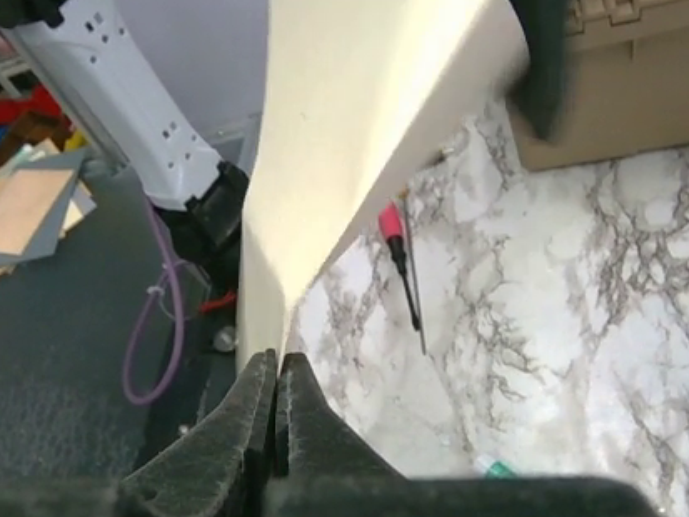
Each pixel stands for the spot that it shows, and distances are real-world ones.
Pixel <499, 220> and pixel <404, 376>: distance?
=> 188 mm.
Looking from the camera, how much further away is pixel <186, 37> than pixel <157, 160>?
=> 289 mm.
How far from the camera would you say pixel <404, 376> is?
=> 571 mm.
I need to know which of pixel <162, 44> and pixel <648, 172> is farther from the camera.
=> Pixel <162, 44>.
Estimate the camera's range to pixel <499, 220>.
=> 650 mm.
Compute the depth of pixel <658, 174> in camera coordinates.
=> 622 mm.
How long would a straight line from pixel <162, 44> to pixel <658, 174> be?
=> 608 mm.
